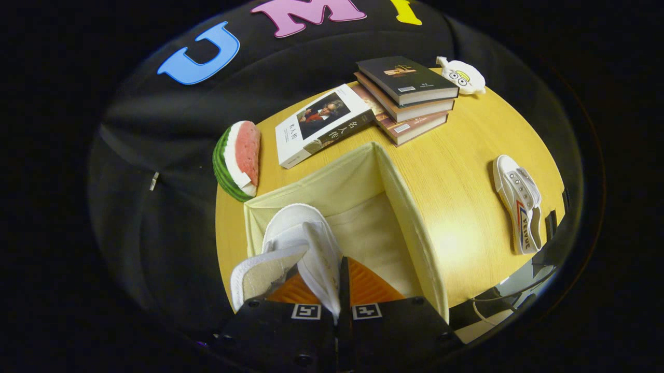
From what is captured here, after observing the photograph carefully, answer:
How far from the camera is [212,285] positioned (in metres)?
0.534

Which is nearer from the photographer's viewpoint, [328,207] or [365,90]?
[328,207]

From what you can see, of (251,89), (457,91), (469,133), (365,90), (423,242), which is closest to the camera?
(423,242)

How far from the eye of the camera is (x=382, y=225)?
0.312 meters

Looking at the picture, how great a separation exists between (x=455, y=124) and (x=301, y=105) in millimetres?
524

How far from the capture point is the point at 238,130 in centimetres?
44.3

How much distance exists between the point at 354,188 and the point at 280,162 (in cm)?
24.3

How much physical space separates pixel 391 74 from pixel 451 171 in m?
0.291

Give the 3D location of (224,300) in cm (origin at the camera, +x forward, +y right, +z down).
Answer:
(51.3, -53.8, 59.0)

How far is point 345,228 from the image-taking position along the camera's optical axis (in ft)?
1.113

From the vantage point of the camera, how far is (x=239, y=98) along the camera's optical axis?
0.497m

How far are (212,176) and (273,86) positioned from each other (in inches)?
26.01

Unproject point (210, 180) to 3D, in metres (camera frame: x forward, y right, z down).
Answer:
(0.797, -0.739, -0.088)

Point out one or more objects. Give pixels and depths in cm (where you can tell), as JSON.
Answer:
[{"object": "white-covered book", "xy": [321, 124], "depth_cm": 37.9}, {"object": "open cream fabric storage box", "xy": [410, 207]}, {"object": "small white plush toy", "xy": [464, 75]}, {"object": "watermelon-slice toy", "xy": [237, 159], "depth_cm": 43.1}, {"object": "yellow table", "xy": [461, 155], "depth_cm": 29.7}, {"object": "white shoe", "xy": [301, 243]}]

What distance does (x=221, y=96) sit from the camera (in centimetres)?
44.7

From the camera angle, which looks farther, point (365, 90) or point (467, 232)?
point (365, 90)

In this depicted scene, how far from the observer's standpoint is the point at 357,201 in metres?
0.323

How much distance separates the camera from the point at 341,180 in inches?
9.36
